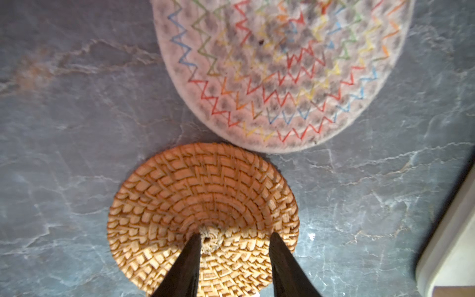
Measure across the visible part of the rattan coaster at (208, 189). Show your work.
Physical size ≈ 10.4 cm
Edges: (109, 218), (299, 221)
Size in the image = sqrt((299 - 109)^2 + (221 - 218)^2) = 190 px
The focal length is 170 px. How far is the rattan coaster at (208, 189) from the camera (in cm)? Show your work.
Depth = focal length * physical size / size in the image = 170 * 10.4 / 190 = 9.3 cm
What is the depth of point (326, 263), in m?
0.120
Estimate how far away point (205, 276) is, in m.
0.105
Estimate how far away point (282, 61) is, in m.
0.072
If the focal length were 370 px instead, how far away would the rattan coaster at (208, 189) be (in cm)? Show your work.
Depth = focal length * physical size / size in the image = 370 * 10.4 / 190 = 20.3 cm
